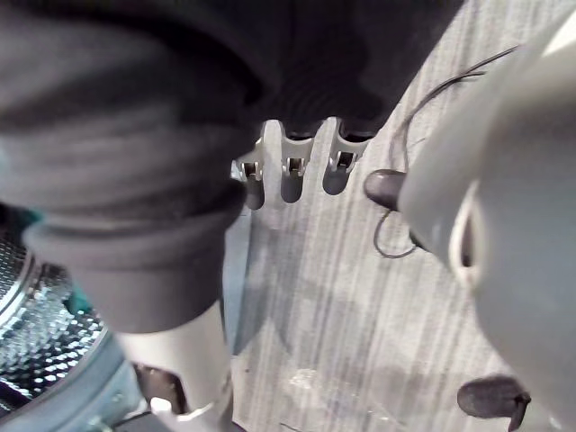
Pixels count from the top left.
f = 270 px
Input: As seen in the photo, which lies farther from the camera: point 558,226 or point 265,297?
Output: point 265,297
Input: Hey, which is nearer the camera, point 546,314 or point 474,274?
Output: point 546,314
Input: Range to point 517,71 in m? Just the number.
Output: 0.13
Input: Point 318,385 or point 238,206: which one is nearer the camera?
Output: point 238,206
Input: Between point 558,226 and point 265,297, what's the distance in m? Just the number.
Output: 0.61
